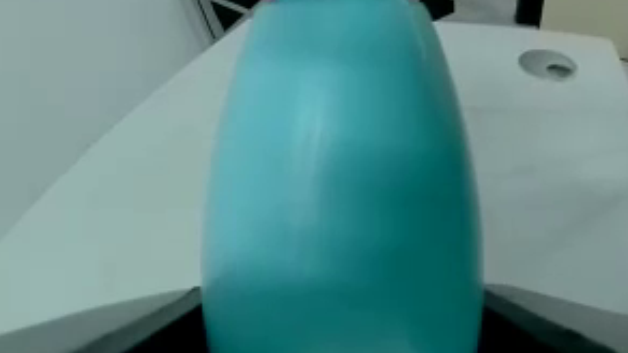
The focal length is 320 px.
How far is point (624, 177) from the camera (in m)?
0.213
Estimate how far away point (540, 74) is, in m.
0.329
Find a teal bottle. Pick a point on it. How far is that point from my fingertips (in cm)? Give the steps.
Where the fingertips would meet: pixel (362, 280), depth ~ 11.0 cm
Teal bottle: pixel (343, 263), depth ~ 5.4 cm
Ahead = object depth - fingertip depth = 5.4 - 11.0 = -5.6 cm
Right of the fingertips ~ -0.8 cm
Down from the fingertips ~ -3.1 cm
Distance = sqrt(ahead**2 + right**2 + down**2) = sqrt((-5.6)**2 + (-0.8)**2 + (-3.1)**2) = 6.5 cm
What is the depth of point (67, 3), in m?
0.794
